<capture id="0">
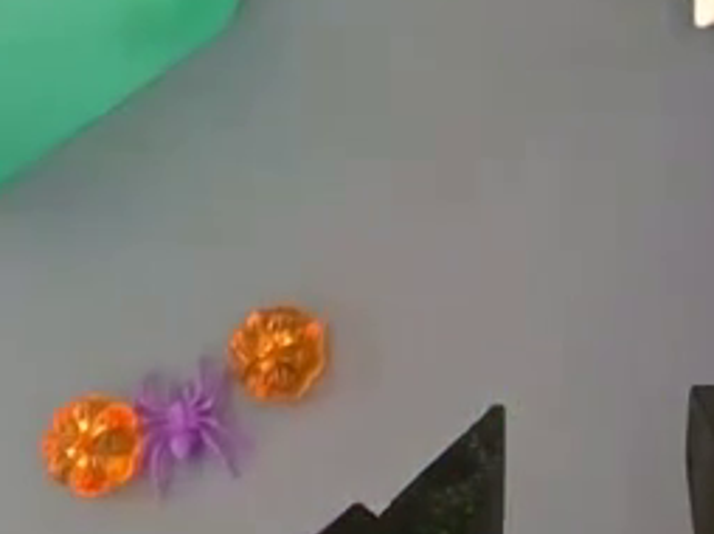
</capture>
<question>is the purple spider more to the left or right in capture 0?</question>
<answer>Left</answer>
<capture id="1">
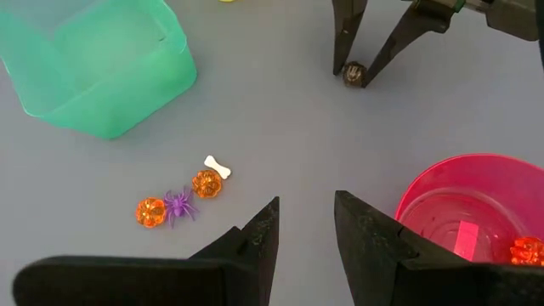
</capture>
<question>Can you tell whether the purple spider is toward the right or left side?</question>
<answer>Left</answer>
